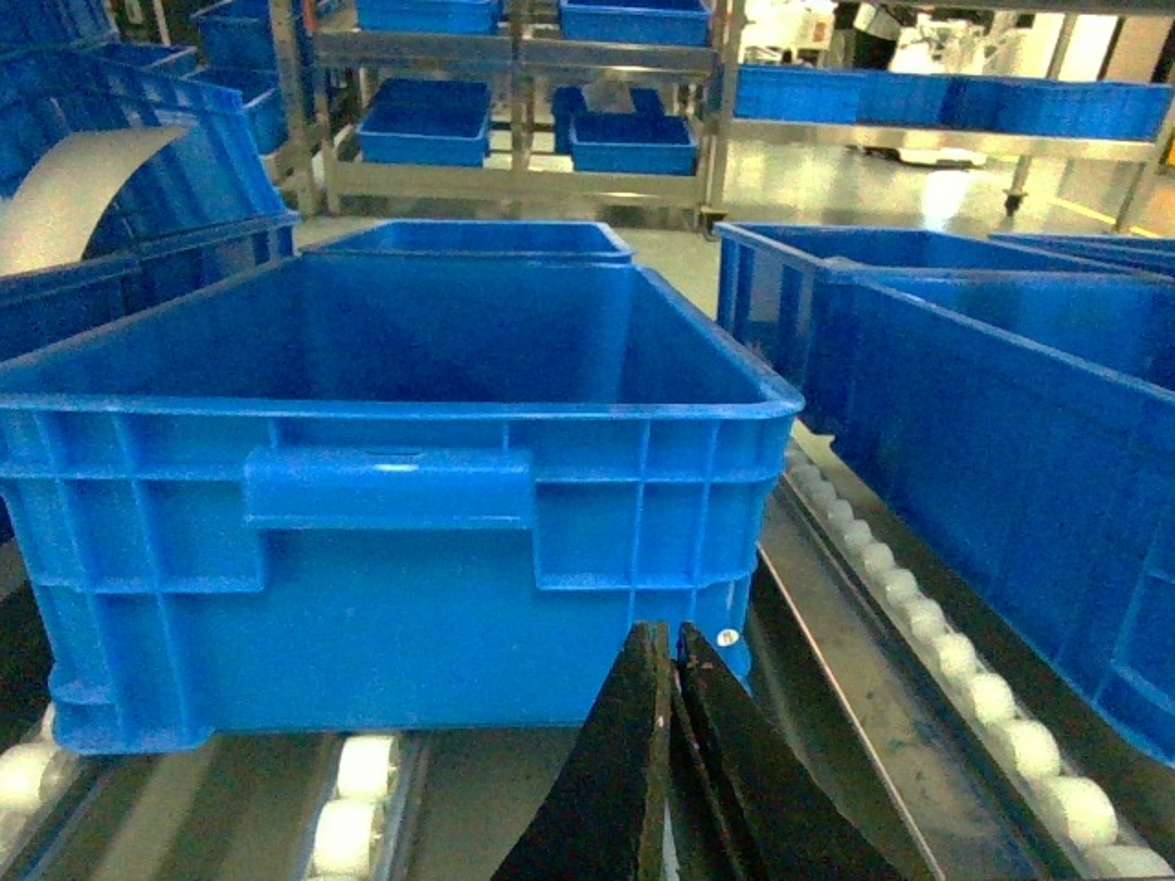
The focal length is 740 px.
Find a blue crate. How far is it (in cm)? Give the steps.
Location: (430, 476)
Edge pixels: (13, 516), (779, 467)
Apparent size = √((779 − 13)² + (516 − 467)²) = 768 px
Actual size ≈ 29.3 cm
Distance = focal length × actual size / apparent size = 740 × 29.3 / 768 = 28.2 cm
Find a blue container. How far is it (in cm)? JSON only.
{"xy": [790, 276], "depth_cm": 77.4}
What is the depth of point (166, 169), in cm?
73.8
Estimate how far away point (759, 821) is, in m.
0.07
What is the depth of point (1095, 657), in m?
0.37
